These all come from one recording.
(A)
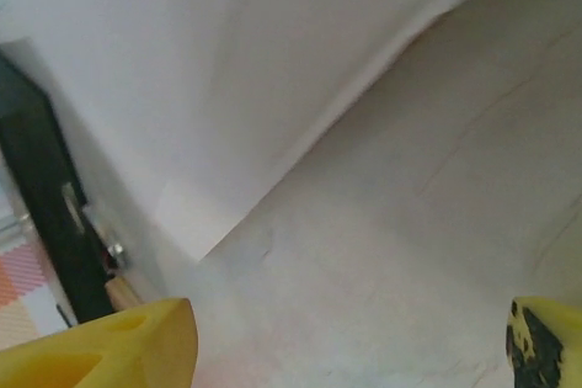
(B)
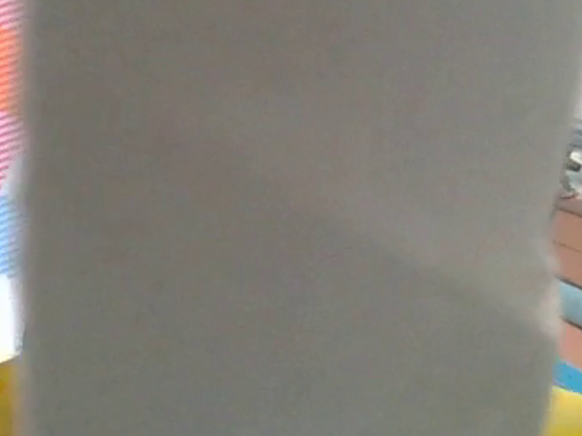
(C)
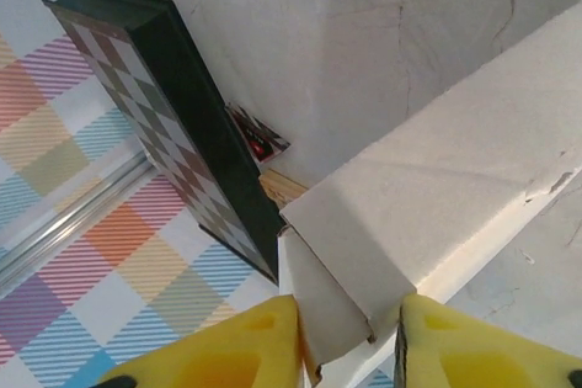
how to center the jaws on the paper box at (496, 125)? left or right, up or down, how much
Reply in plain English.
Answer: That's 3.4 centimeters right and 2.6 centimeters up.
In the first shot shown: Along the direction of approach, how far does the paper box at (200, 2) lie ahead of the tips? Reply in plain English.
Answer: 8.0 centimeters or so.
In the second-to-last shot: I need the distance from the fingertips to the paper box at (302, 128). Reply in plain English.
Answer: Distance is 5.3 centimeters.
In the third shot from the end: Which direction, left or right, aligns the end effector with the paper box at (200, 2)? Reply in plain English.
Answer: Left, no doubt.
